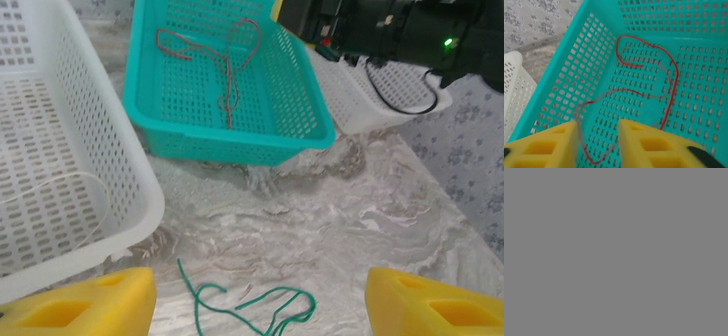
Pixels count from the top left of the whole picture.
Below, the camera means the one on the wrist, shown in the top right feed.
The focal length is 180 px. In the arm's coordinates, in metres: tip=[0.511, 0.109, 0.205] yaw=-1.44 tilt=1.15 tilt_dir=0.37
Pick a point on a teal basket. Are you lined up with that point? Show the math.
Teal basket: pixel (586, 12)
Going straight down, the gripper lands at: (665, 165)
Gap right in the picture ~ -0.054 m
Gap up in the picture ~ 0.216 m
Picture right, in the arm's axes = (cos(yaw), sin(yaw)) = (cos(-1.44), sin(-1.44)) = (0.130, -0.991)
Picture up, in the arm's axes = (-sin(yaw), cos(yaw)) = (0.991, 0.130)
Move = gap right * picture right + gap up * picture up = -0.054 * (0.130, -0.991) + 0.216 * (0.991, 0.130) = (0.207, 0.082) m
New position = tip + move = (0.511, 0.109) + (0.207, 0.082) = (0.718, 0.191) m
Distance to move = sqrt(0.207**2 + 0.082**2) = 0.223 m
Lined up (within 0.02 m)? 0.223 >= 0.02, so no
